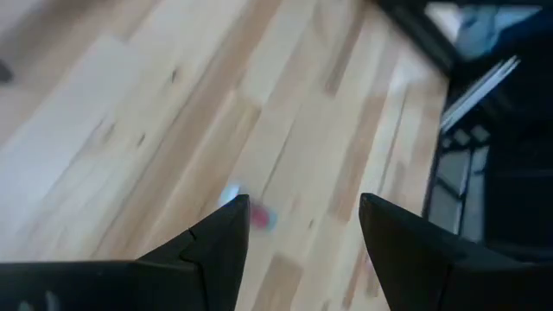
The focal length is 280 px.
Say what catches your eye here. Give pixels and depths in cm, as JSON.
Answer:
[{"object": "pink bottle", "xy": [257, 215], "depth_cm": 30.7}]

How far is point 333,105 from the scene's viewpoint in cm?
39.7

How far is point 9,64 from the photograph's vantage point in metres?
0.227

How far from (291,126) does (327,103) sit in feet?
0.237

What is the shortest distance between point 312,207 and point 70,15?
12.54 inches

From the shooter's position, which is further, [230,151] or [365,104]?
[365,104]

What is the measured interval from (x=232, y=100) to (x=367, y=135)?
0.217 meters

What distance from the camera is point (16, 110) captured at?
0.738ft

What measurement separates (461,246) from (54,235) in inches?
11.03

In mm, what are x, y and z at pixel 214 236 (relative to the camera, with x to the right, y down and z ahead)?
(-16, 20, 71)

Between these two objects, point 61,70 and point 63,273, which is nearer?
point 63,273

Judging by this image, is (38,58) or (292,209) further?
(292,209)

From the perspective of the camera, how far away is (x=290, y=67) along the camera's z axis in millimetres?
370

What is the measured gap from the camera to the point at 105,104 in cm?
25.7

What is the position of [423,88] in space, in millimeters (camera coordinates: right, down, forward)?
(268, -129, 515)

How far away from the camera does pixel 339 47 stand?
0.420 metres

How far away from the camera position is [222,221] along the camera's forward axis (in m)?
0.079

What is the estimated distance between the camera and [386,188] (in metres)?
0.427
